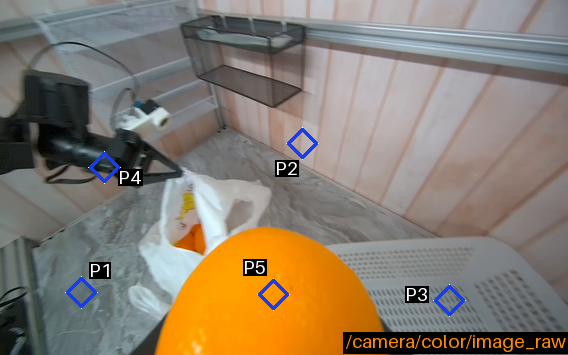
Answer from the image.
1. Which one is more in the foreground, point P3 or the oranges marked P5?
the oranges marked P5
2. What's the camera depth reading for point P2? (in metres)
0.661m
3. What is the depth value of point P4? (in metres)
0.298m
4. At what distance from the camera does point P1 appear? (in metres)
0.460m
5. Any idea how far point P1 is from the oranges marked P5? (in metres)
0.644m
